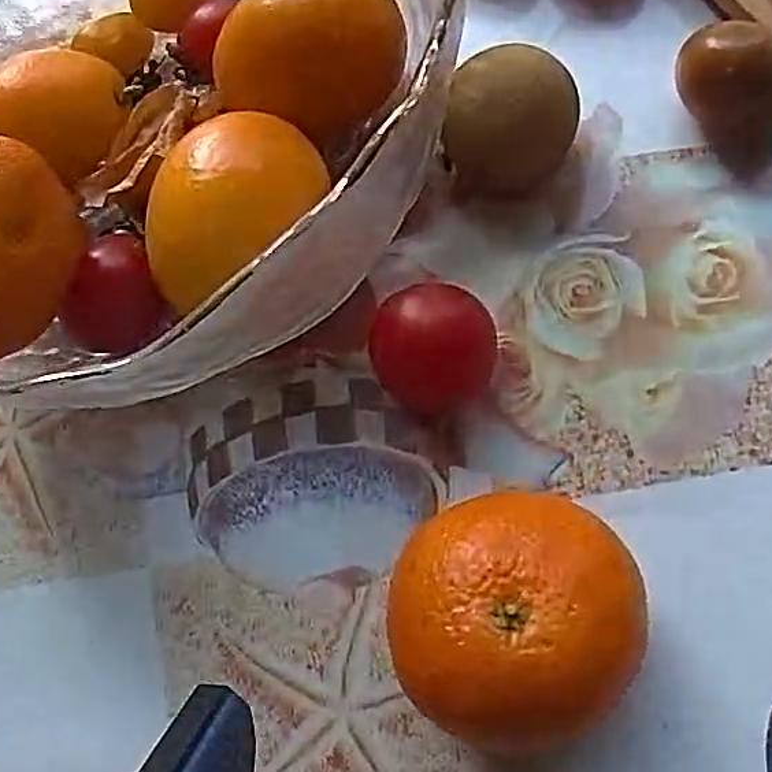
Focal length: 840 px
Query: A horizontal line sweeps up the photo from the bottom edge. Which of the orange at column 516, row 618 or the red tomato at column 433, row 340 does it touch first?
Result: the orange
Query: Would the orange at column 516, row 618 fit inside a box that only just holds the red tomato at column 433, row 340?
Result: no
